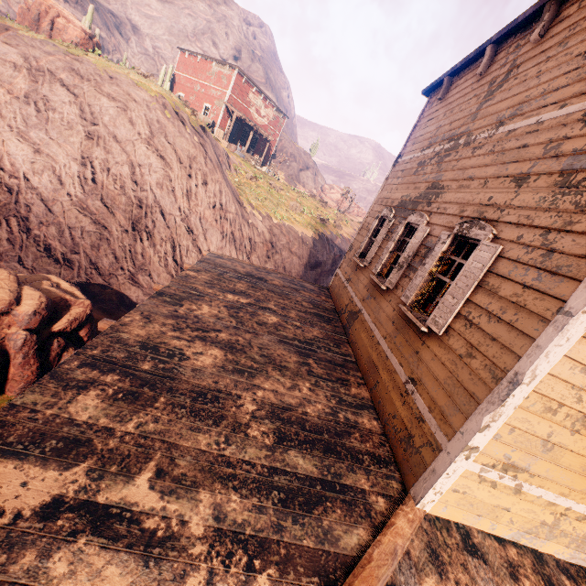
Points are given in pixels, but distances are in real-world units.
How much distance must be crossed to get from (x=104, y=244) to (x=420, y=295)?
12.5m

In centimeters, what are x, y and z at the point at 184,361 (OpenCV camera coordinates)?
(-161, 101, 434)

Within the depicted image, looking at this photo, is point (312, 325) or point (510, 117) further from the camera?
point (312, 325)

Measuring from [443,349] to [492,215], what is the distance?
2.01 meters

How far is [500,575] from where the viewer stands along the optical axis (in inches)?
120

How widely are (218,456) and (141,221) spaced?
12848 mm

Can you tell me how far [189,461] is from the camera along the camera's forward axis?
9.71 feet

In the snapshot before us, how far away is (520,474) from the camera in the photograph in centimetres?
318

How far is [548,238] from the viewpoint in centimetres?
314

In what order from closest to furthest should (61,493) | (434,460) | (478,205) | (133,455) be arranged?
(61,493), (133,455), (434,460), (478,205)

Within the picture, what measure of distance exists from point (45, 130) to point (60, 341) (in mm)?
10237

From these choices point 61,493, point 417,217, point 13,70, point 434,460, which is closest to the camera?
point 61,493

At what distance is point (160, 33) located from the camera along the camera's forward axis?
5228cm

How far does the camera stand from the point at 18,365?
6.48 m

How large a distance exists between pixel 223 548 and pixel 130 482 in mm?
988

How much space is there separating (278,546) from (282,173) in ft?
165

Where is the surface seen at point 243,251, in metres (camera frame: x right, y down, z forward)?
(-2.96, -2.47, 17.36)

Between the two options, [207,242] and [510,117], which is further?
[207,242]

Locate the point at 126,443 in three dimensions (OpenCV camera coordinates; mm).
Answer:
(-1654, 1499, 2916)

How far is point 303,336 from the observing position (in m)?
6.42

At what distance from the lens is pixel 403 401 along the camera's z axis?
426 centimetres

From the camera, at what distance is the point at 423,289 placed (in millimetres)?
4992

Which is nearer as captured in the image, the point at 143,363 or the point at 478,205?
the point at 143,363
